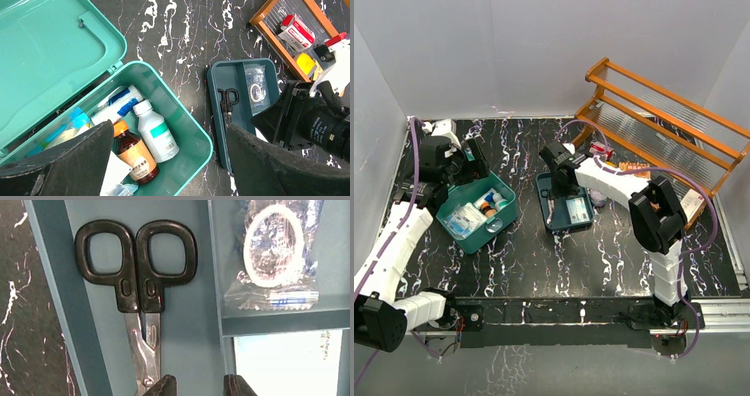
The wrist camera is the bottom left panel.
Prompt: distance from fingertips to the black-handled steel scissors at (139,289) (mm)? Just the number.
Response: 62

